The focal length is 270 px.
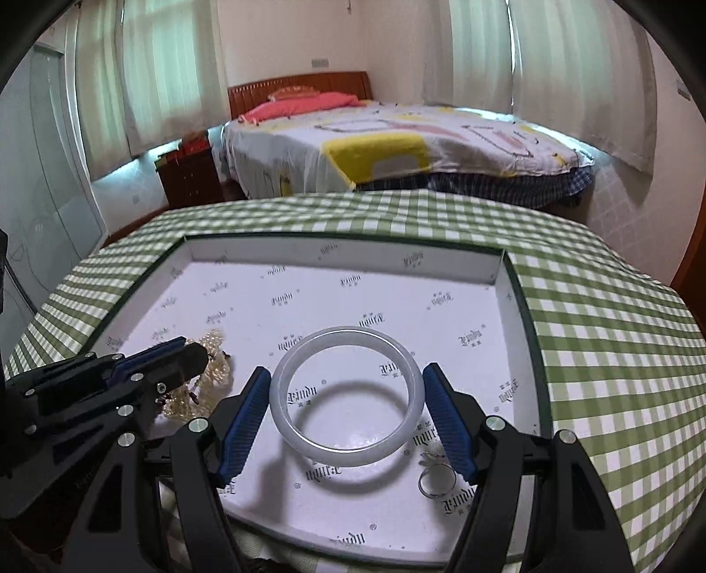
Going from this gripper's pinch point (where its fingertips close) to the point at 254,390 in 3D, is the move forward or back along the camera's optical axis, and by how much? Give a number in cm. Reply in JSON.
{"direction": "back", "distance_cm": 3.1}

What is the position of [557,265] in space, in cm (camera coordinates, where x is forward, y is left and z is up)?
(22.3, -22.8, 4.0)

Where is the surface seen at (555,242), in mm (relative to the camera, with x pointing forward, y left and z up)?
(298, -307, 88)

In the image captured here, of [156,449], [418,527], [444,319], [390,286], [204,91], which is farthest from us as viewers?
[204,91]

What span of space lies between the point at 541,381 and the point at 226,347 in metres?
0.21

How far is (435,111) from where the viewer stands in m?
1.16

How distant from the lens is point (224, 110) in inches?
64.90

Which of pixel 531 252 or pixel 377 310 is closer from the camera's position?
pixel 377 310

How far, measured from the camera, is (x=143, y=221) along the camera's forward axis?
74.92 inches

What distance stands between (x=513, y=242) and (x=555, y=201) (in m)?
0.99

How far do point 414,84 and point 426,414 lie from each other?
248.5 cm

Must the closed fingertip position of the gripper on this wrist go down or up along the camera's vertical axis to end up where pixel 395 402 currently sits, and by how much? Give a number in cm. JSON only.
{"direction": "down", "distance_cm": 2.1}

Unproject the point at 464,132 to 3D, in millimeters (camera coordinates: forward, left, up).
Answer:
(623, -352, 503)

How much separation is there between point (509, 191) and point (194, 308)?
32.69 inches

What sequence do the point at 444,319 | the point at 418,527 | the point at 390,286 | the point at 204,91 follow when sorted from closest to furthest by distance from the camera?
1. the point at 418,527
2. the point at 444,319
3. the point at 390,286
4. the point at 204,91

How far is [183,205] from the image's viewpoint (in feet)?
5.81

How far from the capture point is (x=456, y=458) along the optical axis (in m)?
0.07

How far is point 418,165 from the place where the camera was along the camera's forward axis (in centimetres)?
47.2

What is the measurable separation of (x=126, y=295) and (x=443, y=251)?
295 millimetres

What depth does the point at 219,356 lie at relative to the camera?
160mm

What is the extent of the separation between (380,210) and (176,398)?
0.34m

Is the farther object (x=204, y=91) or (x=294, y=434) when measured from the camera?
(x=204, y=91)

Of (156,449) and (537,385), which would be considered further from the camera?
(537,385)

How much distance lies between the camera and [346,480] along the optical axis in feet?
0.38

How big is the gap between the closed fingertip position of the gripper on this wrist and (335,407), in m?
0.03

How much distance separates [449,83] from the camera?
128.6 centimetres

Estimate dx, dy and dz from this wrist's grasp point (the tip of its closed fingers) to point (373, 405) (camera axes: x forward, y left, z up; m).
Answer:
(0.018, -0.015, -0.023)
